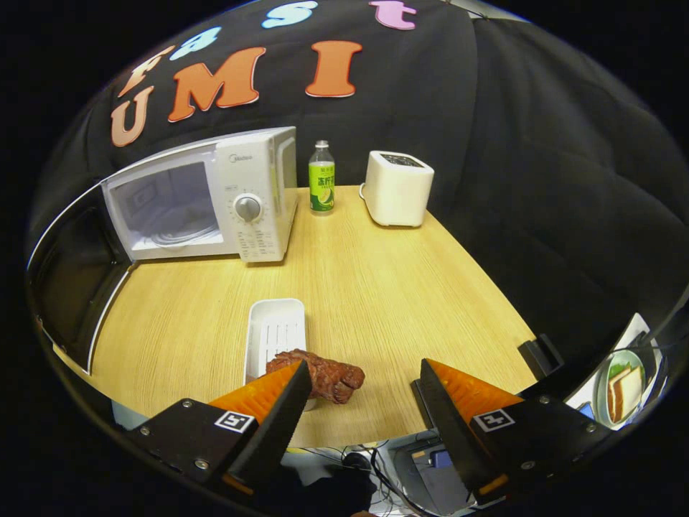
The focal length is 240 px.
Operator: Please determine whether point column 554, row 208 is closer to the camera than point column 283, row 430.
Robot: no
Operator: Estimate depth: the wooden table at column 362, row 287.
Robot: Its depth is about 12.8 in.
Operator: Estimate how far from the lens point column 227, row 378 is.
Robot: Around 7.7 in.
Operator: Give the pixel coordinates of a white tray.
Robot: column 277, row 330
